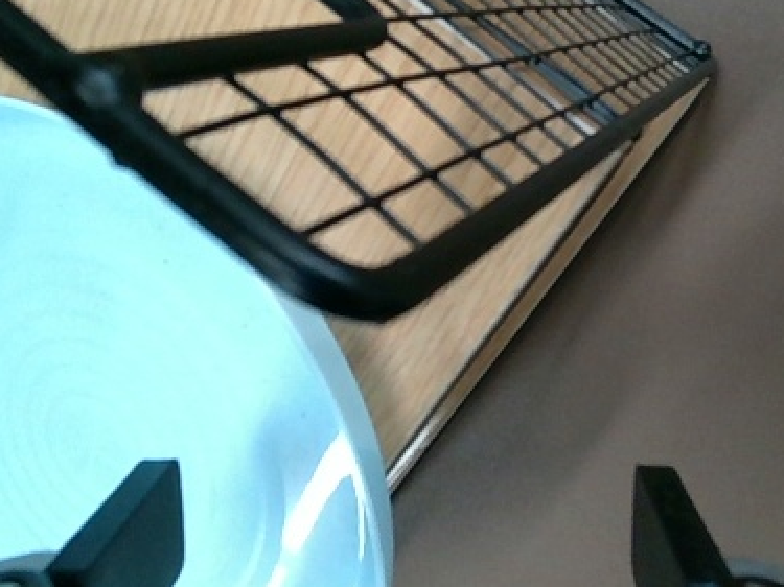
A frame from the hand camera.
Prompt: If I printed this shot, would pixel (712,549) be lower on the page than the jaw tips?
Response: Yes

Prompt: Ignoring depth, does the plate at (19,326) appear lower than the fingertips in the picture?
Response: No

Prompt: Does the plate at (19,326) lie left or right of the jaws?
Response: Left

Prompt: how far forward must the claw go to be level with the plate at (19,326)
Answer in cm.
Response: About 4.1 cm

